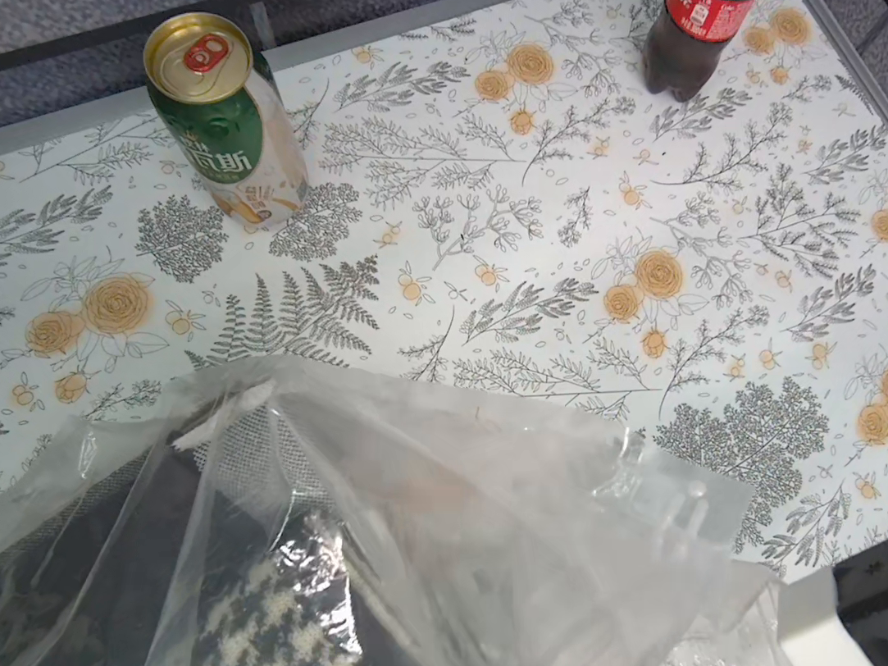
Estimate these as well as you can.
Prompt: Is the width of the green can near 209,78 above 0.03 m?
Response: yes

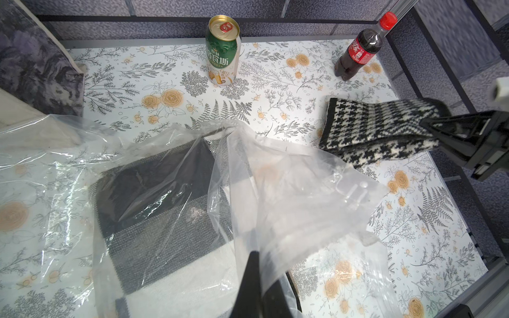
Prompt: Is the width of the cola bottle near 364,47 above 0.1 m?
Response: no

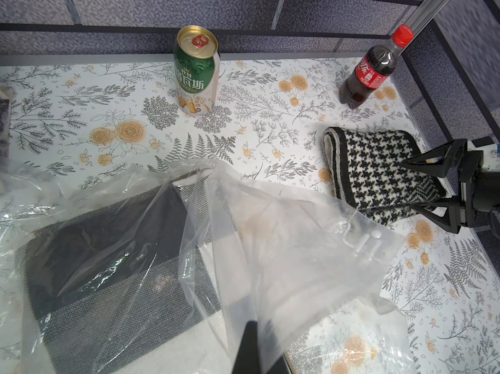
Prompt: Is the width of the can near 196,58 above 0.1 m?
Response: no

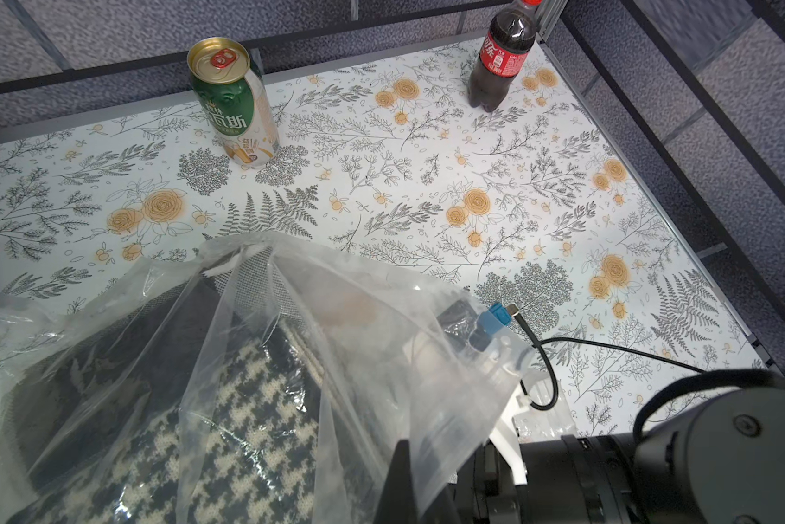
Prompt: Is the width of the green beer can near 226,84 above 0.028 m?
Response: yes

